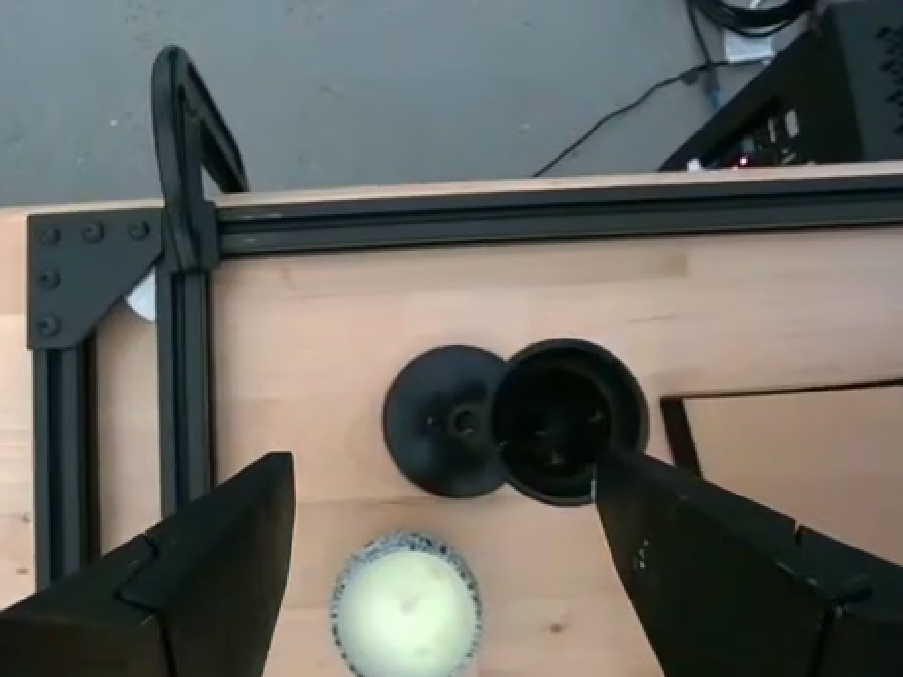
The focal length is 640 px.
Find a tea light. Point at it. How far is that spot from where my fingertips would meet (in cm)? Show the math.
Where the fingertips would meet: pixel (440, 470), depth ≈ 11.0 cm
Tea light: pixel (405, 615), depth ≈ 25.2 cm
Ahead = object depth − fingertip depth = 25.2 − 11.0 = 14.2 cm
Right of the fingertips ≈ -0.1 cm
Down from the fingertips ≈ 8.3 cm
Distance = √(ahead² + right² + down²) = √(14.2² + (-0.1)² + 8.3²) = 16.4 cm
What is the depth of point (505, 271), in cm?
28.9
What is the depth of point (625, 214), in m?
0.28
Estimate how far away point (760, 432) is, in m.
0.28
